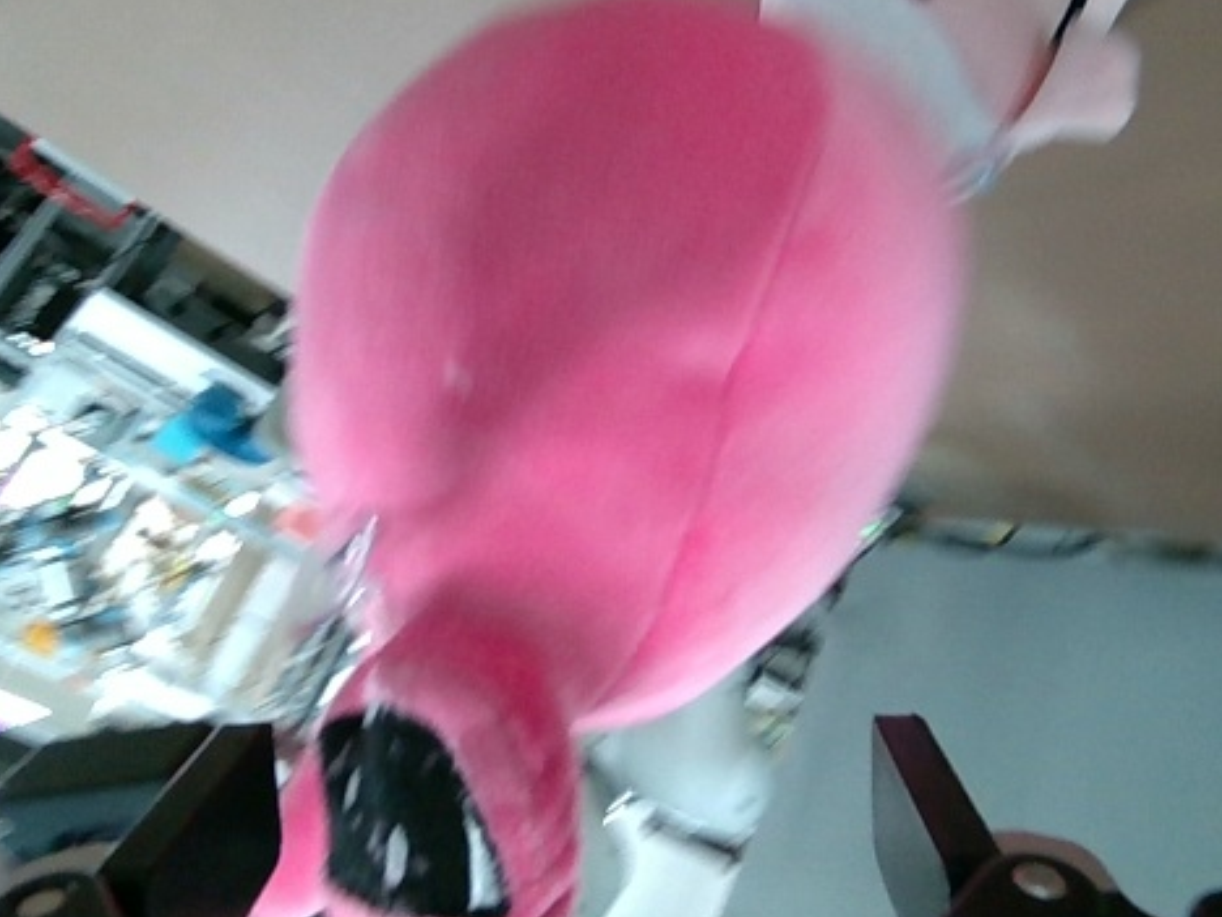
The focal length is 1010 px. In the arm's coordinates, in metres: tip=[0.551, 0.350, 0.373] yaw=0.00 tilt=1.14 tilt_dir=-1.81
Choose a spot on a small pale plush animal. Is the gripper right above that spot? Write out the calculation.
Small pale plush animal: pixel (964, 1)
Where the gripper would land: above the picture
Gap right in the picture ≈ 0.007 m
Gap up in the picture ≈ -0.081 m
Picture right, in the arm's axes = (cos(yaw), sin(yaw)) = (cos(0.00), sin(0.00)) = (1.000, 0.000)
Picture up, in the arm's axes = (-sin(yaw), cos(yaw)) = (0.000, 1.000)
Move = gap right × picture right + gap up × picture up = 0.007 × (1.000, 0.000) + (-0.081) × (0.000, 1.000) = (0.007, -0.081) m
New position = tip + move = (0.551, 0.350) + (0.007, -0.081) = (0.558, 0.269) m
Distance to move = √(0.007² + (-0.081)²) = 0.081 m
Lined up (within 0.02 m)? 0.081 ≥ 0.02, so no
